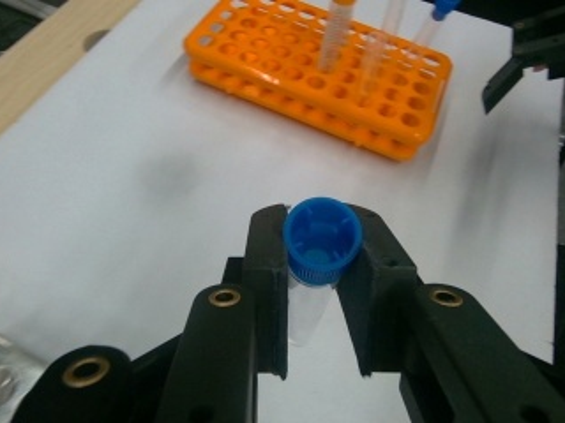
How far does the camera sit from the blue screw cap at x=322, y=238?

The camera is 9.7 cm from the blue screw cap at x=322, y=238.

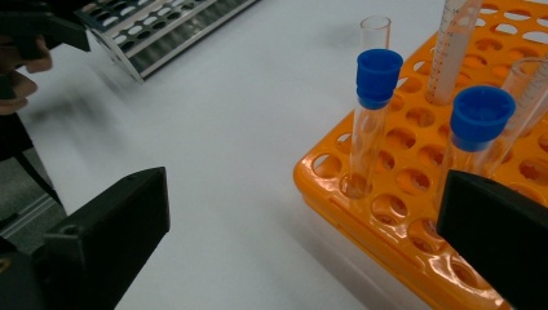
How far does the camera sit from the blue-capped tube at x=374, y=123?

The camera is 12.4 cm from the blue-capped tube at x=374, y=123.

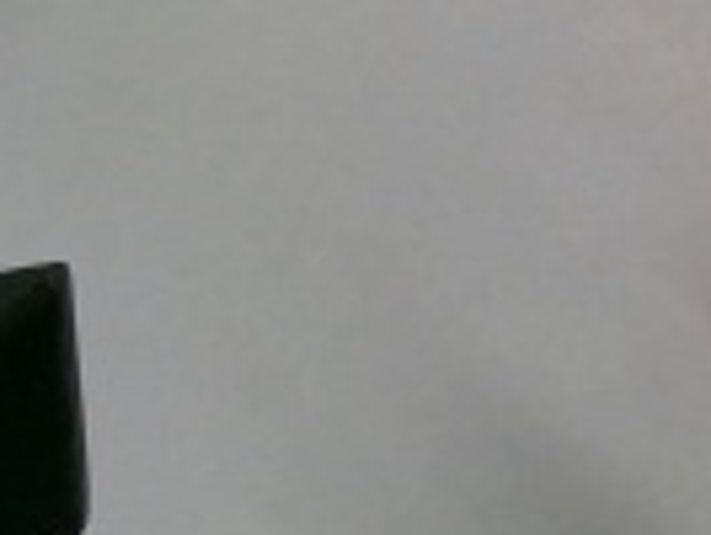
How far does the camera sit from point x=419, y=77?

The camera is 24.7 cm from point x=419, y=77.

